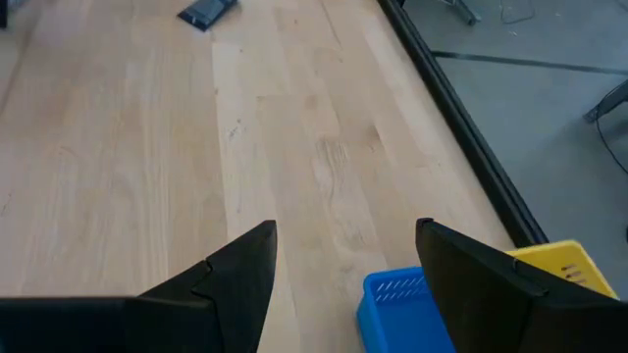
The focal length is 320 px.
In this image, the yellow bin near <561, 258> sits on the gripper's right.
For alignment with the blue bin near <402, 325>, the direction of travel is right.
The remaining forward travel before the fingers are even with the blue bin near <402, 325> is 11 centimeters.
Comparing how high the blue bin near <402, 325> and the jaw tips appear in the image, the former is lower.
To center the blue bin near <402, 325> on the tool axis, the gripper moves 6 centimeters to the right and 15 centimeters down.
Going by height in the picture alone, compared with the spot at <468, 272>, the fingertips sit higher.
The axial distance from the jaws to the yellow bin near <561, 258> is 15 centimeters.
